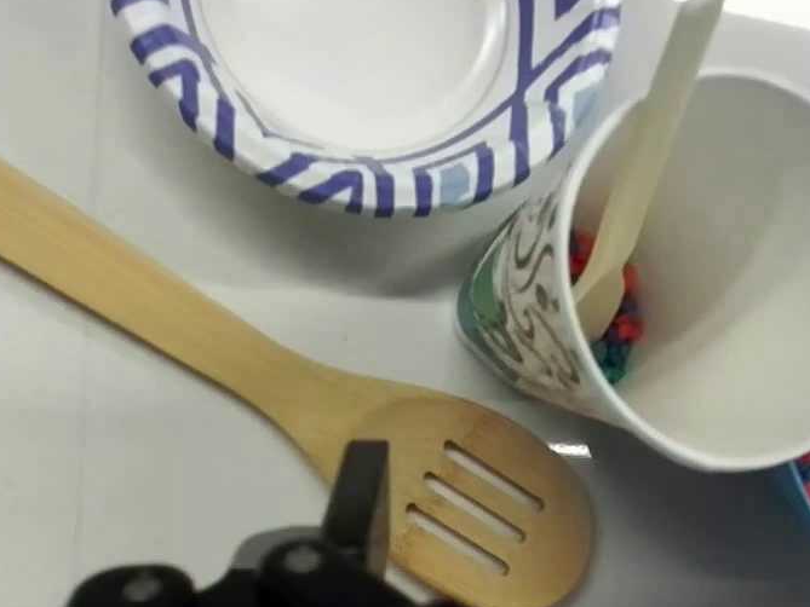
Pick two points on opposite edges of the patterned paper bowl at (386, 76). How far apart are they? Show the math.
Actual size ≈ 12.6 cm
Opposite edges: (155, 85), (597, 85)
Size in the image = 597 − 155 = 442 px
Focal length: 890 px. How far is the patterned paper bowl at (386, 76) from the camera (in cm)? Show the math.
Depth = focal length × actual size ÷ size in the image = 890 × 12.6 ÷ 442 = 25.4 cm
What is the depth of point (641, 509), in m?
0.313
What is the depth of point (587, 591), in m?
0.307
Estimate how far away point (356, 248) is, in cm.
28.0
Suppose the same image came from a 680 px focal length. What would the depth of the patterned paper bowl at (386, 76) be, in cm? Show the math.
Depth = focal length × actual size ÷ size in the image = 680 × 12.6 ÷ 442 = 19.4 cm
